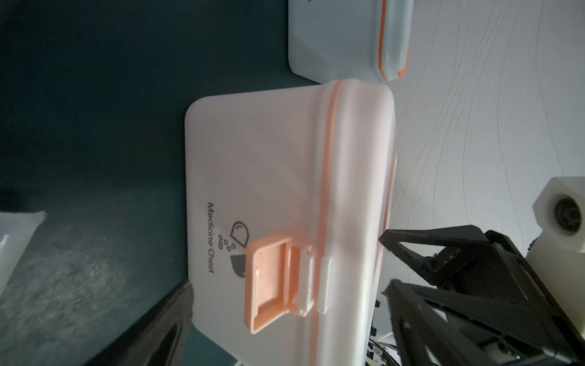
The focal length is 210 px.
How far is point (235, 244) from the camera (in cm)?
14.4
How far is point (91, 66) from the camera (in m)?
0.11
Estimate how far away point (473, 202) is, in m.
0.57
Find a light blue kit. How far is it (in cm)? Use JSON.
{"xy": [342, 41], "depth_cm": 25.0}
